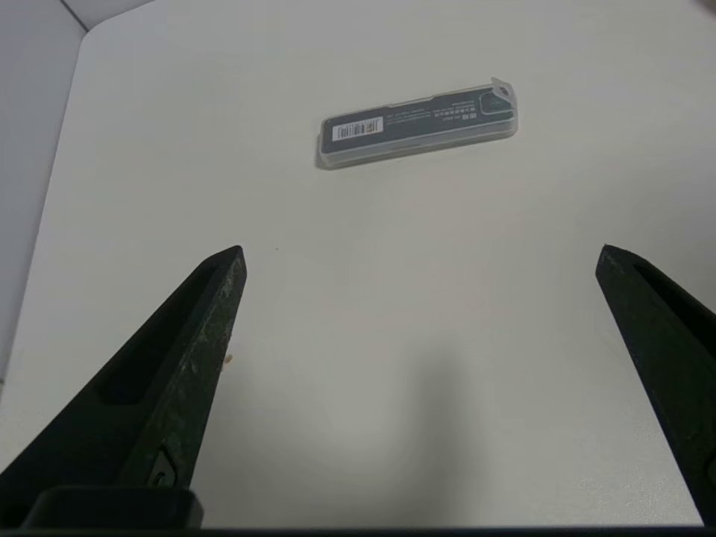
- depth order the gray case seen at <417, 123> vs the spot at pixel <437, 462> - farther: the gray case seen at <417, 123>
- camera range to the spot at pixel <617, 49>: 300 millimetres
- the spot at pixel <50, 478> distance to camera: 64 millimetres
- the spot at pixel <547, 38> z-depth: 321 millimetres
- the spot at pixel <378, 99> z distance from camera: 342 millimetres
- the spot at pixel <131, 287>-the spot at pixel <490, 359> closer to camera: the spot at pixel <490, 359>
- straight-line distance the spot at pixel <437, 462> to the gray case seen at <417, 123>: 197 millimetres
